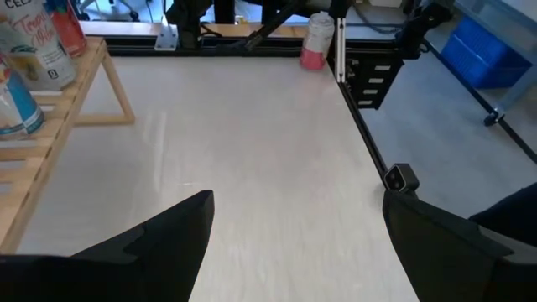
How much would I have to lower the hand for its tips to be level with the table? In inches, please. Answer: The drop is 12.0 inches.
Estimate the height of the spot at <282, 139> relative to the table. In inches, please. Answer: It's 0.0 inches up.
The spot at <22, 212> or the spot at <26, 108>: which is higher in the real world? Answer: It's the spot at <26, 108>.
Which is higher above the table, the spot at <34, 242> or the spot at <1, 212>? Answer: It's the spot at <1, 212>.
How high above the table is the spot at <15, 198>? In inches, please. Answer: It's 6.7 inches up.
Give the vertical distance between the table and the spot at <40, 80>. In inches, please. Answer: Its height is 7.4 inches.
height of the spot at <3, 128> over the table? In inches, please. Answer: Its height is 7.5 inches.
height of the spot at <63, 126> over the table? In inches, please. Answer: Its height is 6.5 inches.
